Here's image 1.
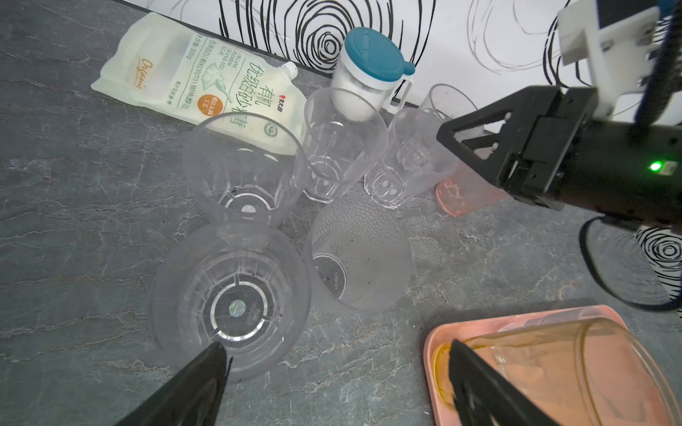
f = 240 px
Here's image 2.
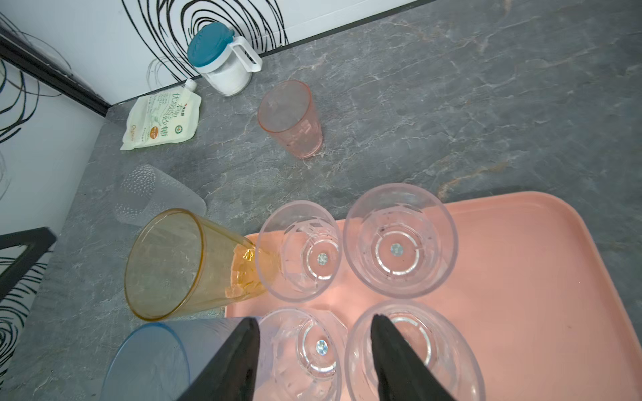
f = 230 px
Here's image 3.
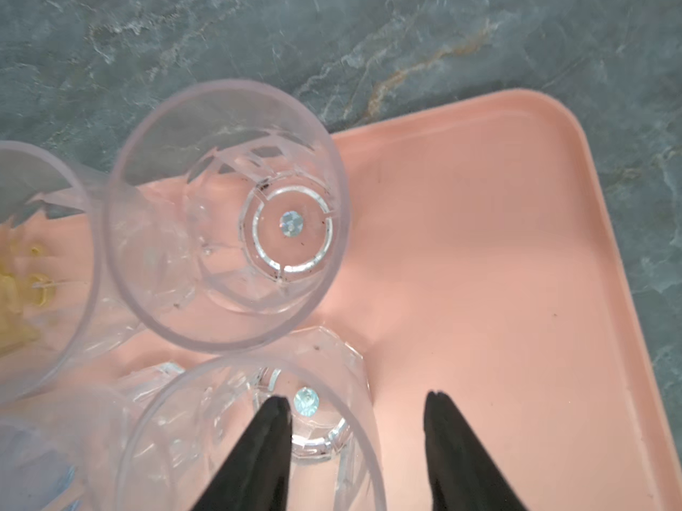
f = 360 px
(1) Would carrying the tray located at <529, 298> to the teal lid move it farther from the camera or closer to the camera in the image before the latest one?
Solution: farther
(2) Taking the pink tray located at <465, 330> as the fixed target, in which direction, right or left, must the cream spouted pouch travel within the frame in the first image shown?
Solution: right
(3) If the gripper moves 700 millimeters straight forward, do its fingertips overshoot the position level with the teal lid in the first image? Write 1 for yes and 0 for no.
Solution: 1
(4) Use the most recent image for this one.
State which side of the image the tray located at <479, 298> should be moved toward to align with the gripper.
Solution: left
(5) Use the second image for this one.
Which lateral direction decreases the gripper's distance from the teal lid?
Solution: left
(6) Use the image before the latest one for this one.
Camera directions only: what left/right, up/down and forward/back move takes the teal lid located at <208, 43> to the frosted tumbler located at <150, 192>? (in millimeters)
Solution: 30 millimeters to the left, 237 millimeters down, 92 millimeters back
